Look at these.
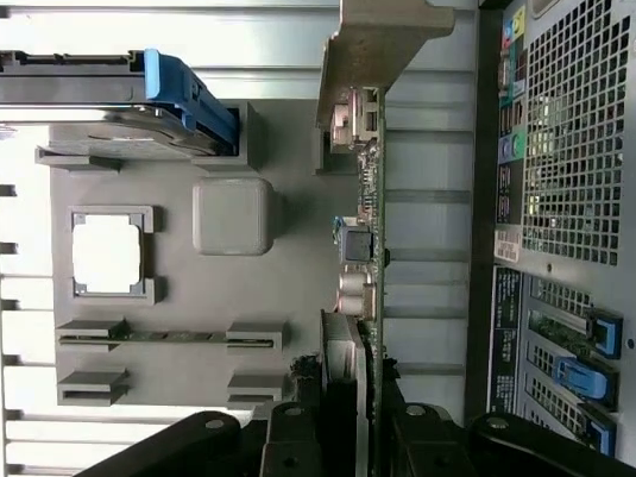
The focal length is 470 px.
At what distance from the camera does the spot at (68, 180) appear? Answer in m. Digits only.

0.315

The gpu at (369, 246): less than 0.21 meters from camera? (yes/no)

Yes

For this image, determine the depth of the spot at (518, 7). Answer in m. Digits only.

0.269

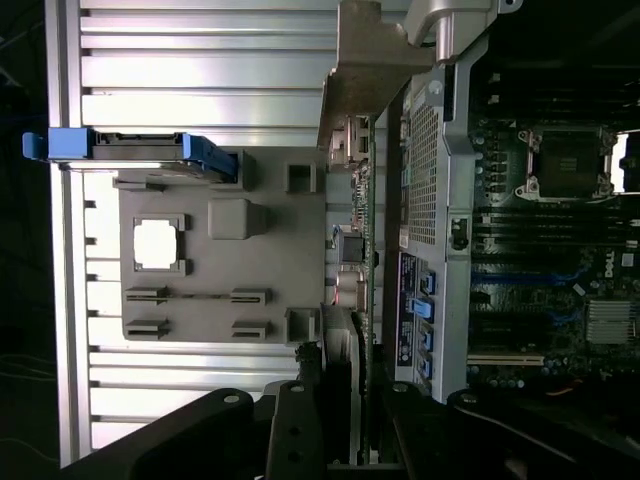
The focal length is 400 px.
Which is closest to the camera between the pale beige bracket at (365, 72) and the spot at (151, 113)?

pale beige bracket at (365, 72)

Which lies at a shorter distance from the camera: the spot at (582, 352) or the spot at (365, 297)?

spot at (365, 297)

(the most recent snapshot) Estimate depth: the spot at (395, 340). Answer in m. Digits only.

0.412

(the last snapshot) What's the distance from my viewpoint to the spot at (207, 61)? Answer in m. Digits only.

0.413

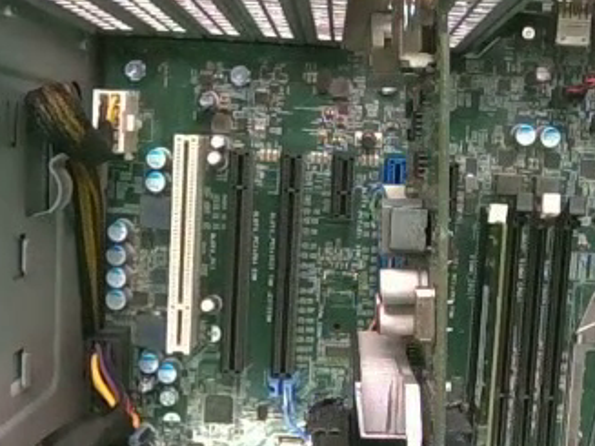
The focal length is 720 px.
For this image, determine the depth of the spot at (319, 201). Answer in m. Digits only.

0.291

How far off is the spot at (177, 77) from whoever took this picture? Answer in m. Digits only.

0.290

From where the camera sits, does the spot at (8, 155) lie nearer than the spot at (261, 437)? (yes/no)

Yes

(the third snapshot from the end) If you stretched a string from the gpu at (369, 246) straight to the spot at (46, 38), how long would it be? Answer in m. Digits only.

0.302

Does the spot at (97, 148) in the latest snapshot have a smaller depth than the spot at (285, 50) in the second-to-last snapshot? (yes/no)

Yes

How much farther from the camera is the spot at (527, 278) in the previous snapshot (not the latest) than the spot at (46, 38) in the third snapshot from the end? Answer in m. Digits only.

0.083

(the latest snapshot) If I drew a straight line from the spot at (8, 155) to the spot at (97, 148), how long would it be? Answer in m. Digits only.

0.027

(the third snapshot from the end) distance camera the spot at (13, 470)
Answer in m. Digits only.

0.341

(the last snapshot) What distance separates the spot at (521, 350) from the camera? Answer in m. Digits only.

0.288

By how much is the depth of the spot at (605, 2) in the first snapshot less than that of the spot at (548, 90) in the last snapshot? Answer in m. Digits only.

0.096

